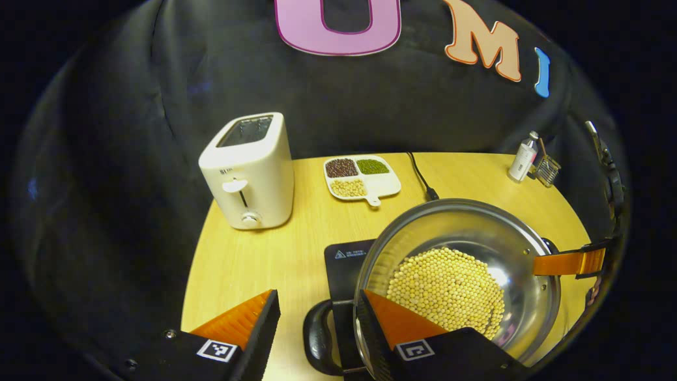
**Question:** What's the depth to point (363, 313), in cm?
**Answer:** The camera is 10.8 centimeters from point (363, 313).

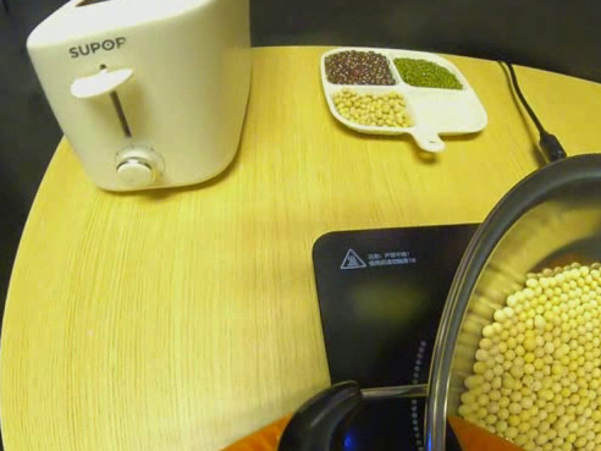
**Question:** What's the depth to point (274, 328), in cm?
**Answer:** The camera is 19.2 centimeters from point (274, 328).

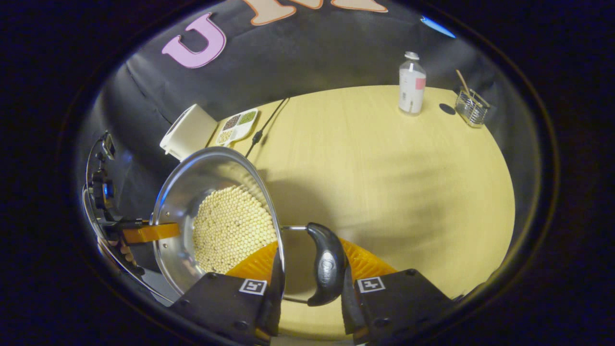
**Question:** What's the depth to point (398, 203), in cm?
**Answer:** The camera is 22.0 centimeters from point (398, 203).

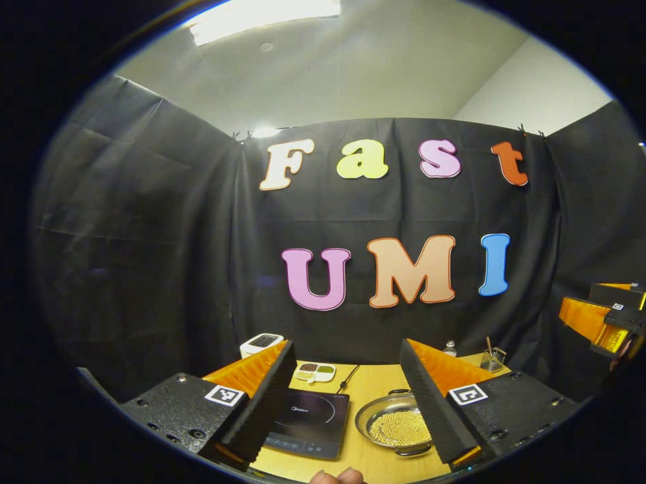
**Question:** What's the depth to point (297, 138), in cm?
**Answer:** The camera is 91.4 centimeters from point (297, 138).

